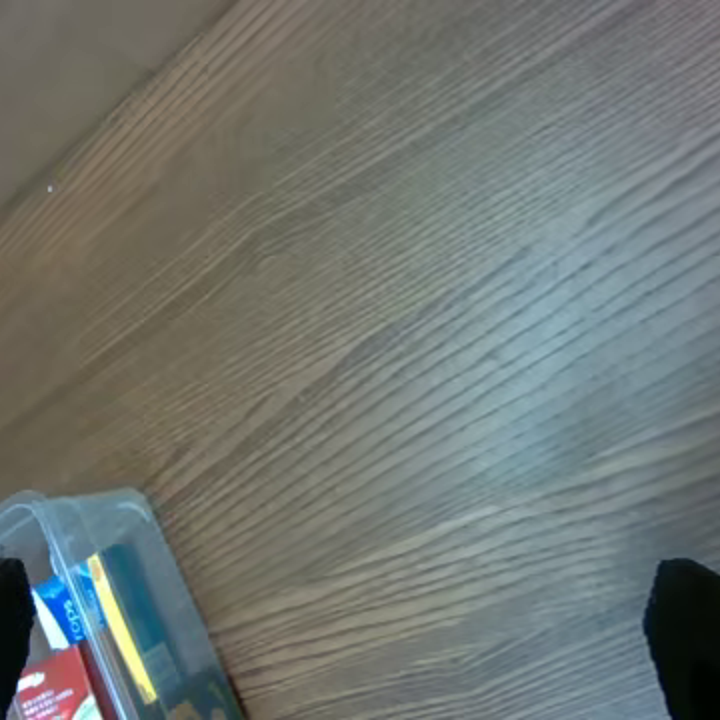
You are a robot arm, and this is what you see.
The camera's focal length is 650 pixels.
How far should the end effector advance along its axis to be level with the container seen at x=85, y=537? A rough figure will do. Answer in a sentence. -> The remaining forward travel before the fingers are even with the container seen at x=85, y=537 is 10 in.
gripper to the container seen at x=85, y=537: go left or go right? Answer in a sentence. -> Relative to the end effector, the container seen at x=85, y=537 falls on the left.
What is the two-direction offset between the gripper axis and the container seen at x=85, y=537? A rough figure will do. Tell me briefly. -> Go 6 in to the left and 8 in down.
